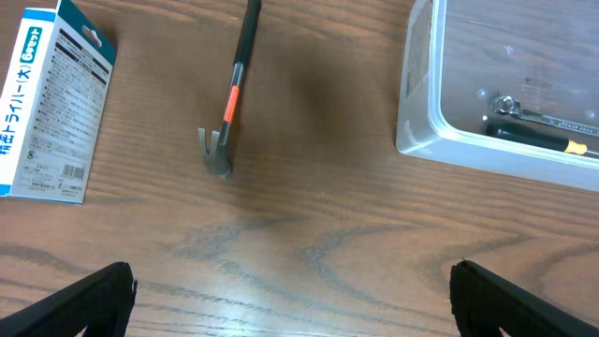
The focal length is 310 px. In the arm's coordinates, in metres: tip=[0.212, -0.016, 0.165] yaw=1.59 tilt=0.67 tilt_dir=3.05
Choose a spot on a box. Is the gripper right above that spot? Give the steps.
Box: at (52, 98)
Where the gripper would land: (282, 247)
Gap right in the picture ≈ -0.170 m
Gap up in the picture ≈ 0.105 m
Picture right, in the arm's axes = (cos(yaw), sin(yaw)) = (cos(1.59), sin(1.59)) = (-0.019, 1.000)
Picture up, in the arm's axes = (-sin(yaw), cos(yaw)) = (-1.000, -0.019)
Move = gap right * picture right + gap up * picture up = -0.170 * (-0.019, 1.000) + 0.105 * (-1.000, -0.019) = (-0.102, -0.172) m
Target = tip + move = (0.212, -0.016) + (-0.102, -0.172) = (0.110, -0.188) m
Distance to move = sqrt((-0.102)^2 + (-0.172)^2) = 0.200 m
Lined up (within 0.02 m)? 0.200 >= 0.02, so no
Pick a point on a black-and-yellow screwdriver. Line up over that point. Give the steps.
Black-and-yellow screwdriver: at (517, 132)
Where the gripper would land: (282, 247)
Gap right in the picture ≈ 0.231 m
Gap up in the picture ≈ 0.113 m
Picture right, in the arm's axes = (cos(yaw), sin(yaw)) = (cos(1.59), sin(1.59)) = (-0.019, 1.000)
Picture up, in the arm's axes = (-sin(yaw), cos(yaw)) = (-1.000, -0.019)
Move = gap right * picture right + gap up * picture up = 0.231 * (-0.019, 1.000) + 0.113 * (-1.000, -0.019) = (-0.117, 0.229) m
Target = tip + move = (0.212, -0.016) + (-0.117, 0.229) = (0.095, 0.213) m
Distance to move = sqrt((-0.117)^2 + 0.229^2) = 0.257 m
Lined up before the move (within 0.02 m)? 0.257 >= 0.02, so no
